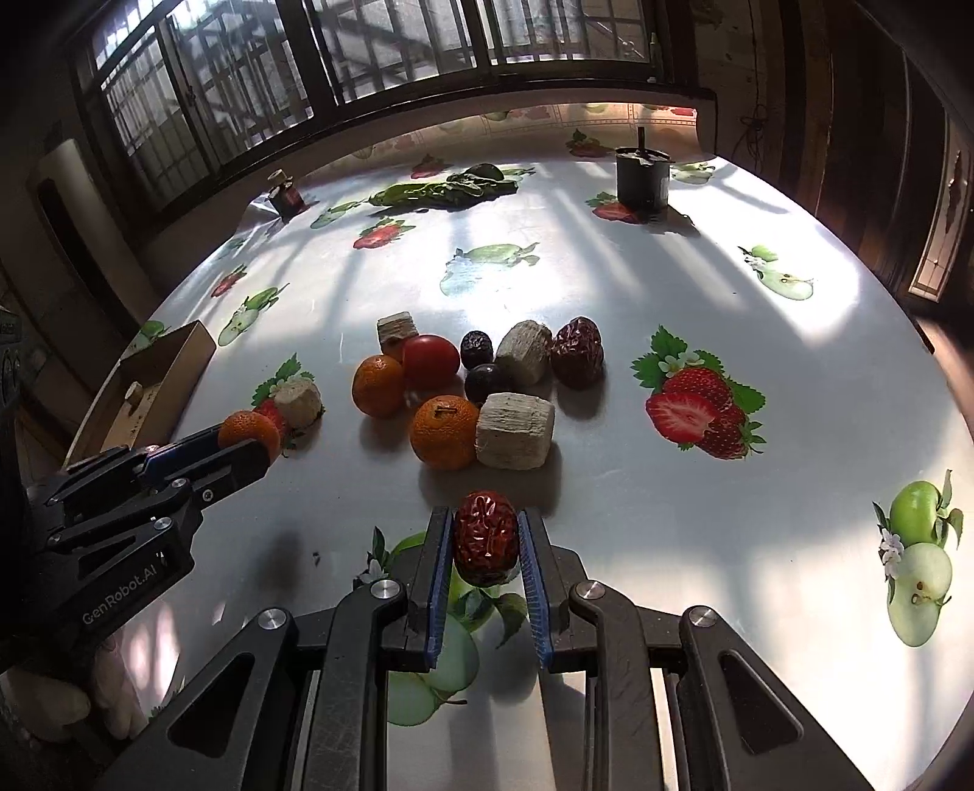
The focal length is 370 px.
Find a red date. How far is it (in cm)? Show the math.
Position in the image: (485, 537)
Opposite edges: (486, 490), (486, 588)
Size in the image = 588 - 490 = 98 px
True size ≈ 3.2 cm
Depth = focal length · true size / size in the image = 370 · 3.2 / 98 = 12.1 cm
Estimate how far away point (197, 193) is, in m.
1.145
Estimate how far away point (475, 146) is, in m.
0.506
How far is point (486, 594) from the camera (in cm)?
14.1
